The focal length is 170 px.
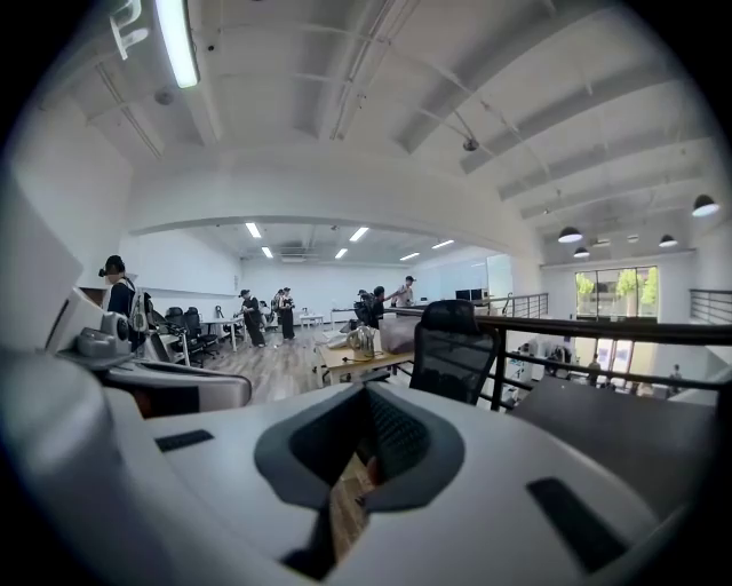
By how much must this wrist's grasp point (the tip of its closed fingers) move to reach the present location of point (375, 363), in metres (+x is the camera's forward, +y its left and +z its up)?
(1.040, -0.068, -0.412)

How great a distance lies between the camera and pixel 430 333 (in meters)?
1.01

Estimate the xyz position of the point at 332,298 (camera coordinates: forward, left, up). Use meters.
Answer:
(5.271, 1.063, -0.073)

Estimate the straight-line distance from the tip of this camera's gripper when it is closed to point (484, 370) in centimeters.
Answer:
87.1

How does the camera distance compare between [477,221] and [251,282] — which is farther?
[251,282]

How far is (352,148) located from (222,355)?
4.77 metres

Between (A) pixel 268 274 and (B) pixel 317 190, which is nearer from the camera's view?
(B) pixel 317 190

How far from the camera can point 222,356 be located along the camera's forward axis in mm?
3071

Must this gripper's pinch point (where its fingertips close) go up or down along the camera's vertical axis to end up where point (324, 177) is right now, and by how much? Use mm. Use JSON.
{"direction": "up", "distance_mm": 1579}

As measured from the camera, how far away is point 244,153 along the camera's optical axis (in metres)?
1.57

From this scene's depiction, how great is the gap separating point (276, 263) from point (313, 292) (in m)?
1.55

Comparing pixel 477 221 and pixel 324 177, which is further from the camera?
pixel 477 221

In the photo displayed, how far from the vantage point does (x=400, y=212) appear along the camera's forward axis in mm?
2387

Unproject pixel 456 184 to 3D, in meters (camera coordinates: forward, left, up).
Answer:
(2.936, -1.827, 2.252)

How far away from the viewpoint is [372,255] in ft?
17.22

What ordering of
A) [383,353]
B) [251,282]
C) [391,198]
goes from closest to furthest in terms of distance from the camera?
[383,353] → [391,198] → [251,282]

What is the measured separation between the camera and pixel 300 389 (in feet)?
6.84

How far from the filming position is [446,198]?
278.8cm

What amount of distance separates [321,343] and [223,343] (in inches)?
175.69

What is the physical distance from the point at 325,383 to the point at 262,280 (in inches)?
167.10

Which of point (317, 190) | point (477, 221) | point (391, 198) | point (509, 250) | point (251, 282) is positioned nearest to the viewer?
point (317, 190)

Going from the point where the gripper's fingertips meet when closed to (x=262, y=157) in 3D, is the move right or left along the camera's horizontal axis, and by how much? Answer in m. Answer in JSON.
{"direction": "left", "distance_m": 1.319}

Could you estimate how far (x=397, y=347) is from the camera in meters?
1.23

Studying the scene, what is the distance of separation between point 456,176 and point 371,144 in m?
1.95

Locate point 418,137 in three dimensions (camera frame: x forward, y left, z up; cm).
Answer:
(206.0, -78.6, 242.5)

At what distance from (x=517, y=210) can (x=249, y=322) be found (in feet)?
26.24

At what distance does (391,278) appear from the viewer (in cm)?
551.3
